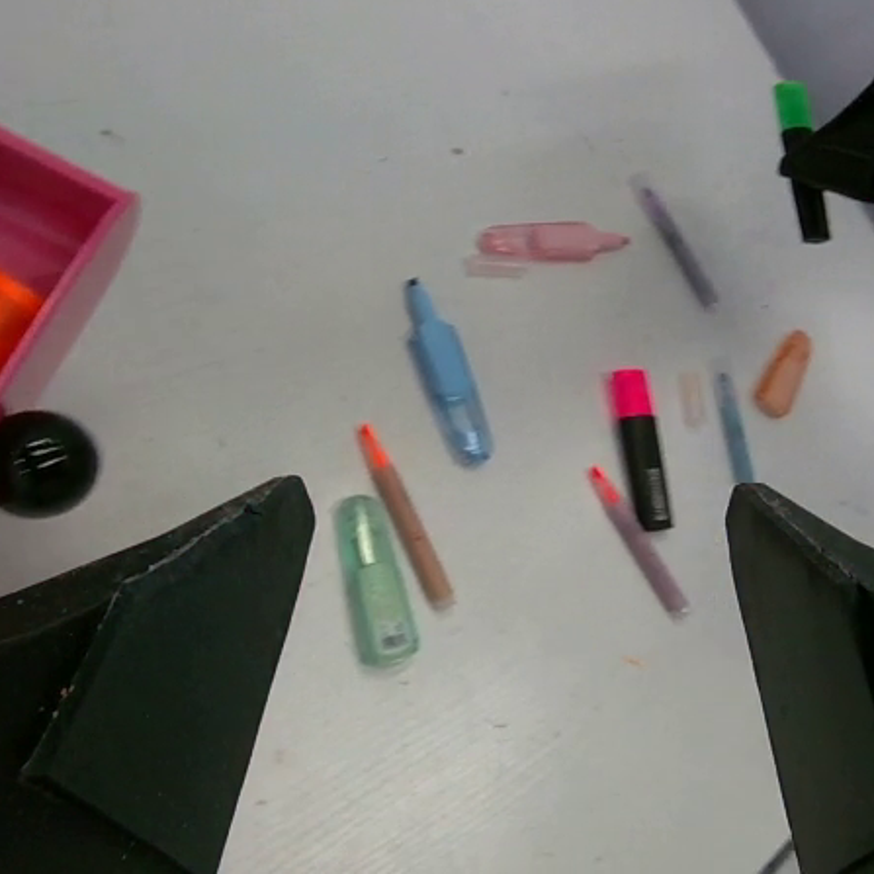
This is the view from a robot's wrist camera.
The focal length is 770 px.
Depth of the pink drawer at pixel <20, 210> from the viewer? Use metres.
The pink drawer at pixel <20, 210> sits about 0.240 m away.
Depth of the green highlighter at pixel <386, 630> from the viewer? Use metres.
The green highlighter at pixel <386, 630> sits about 0.375 m away.
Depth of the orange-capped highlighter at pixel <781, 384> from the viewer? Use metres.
The orange-capped highlighter at pixel <781, 384> sits about 0.570 m away.
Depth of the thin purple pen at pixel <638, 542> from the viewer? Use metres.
The thin purple pen at pixel <638, 542> sits about 0.471 m away.
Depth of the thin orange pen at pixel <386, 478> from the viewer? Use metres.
The thin orange pen at pixel <386, 478> sits about 0.409 m away.
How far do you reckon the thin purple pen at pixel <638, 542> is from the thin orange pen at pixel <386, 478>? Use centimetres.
16.1 cm or so.
